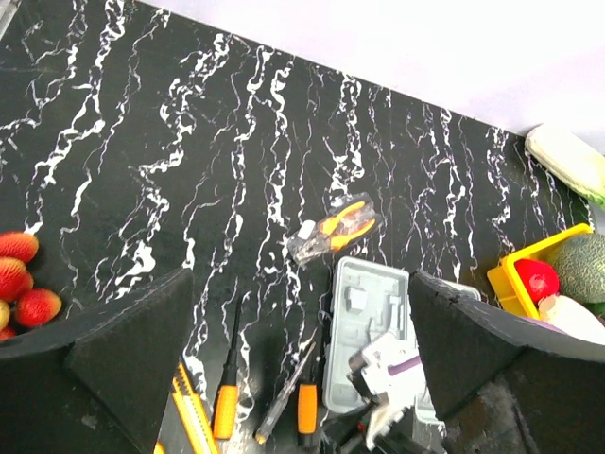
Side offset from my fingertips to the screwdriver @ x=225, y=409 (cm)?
8.6 cm left
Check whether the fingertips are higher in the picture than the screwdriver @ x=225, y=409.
yes
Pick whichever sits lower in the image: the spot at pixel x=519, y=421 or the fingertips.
the spot at pixel x=519, y=421
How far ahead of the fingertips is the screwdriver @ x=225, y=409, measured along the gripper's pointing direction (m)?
about 0.030 m
